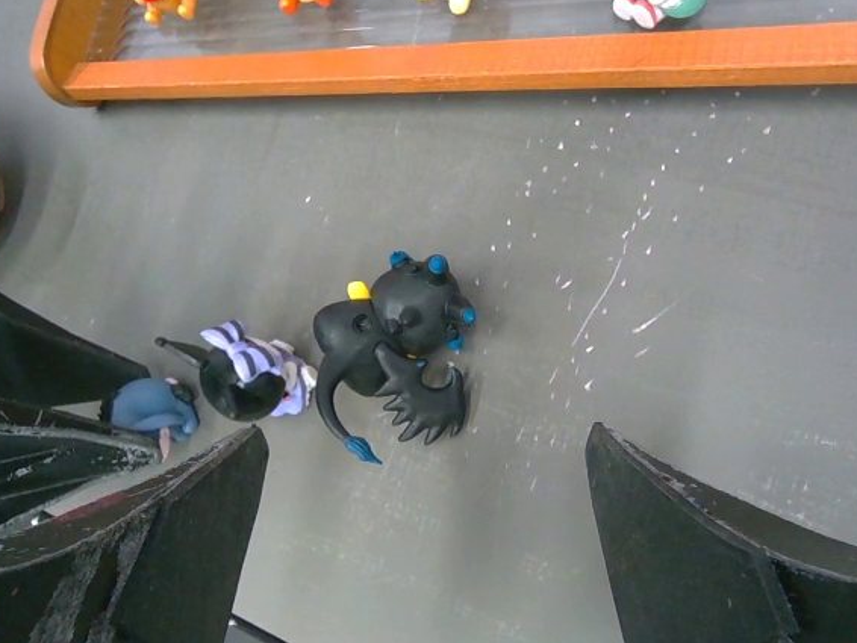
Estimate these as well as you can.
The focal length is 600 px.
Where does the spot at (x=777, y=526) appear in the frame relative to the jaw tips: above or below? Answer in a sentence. The spot at (x=777, y=526) appears below the jaw tips in the frame.
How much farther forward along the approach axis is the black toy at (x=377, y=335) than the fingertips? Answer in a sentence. Along the gripper's pointing direction, the black toy at (x=377, y=335) lies ahead of the fingertips by 7.2 cm.
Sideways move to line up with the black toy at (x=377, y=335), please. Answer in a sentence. The off-center distance of the black toy at (x=377, y=335) from the gripper centerline is 2.0 cm left.
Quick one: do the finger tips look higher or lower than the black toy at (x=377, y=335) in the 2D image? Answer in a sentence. The finger tips are lower in the 2D image.
